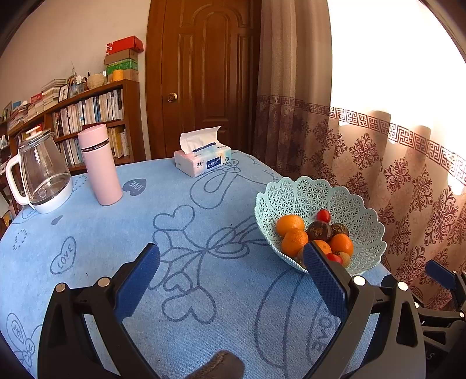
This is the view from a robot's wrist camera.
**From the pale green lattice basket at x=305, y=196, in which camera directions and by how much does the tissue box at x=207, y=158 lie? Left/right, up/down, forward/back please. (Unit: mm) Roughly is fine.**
197 mm to the left, 90 mm up and 108 mm forward.

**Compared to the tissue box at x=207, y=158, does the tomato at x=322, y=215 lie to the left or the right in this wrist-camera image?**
Right.

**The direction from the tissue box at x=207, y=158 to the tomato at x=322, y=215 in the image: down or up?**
Down.

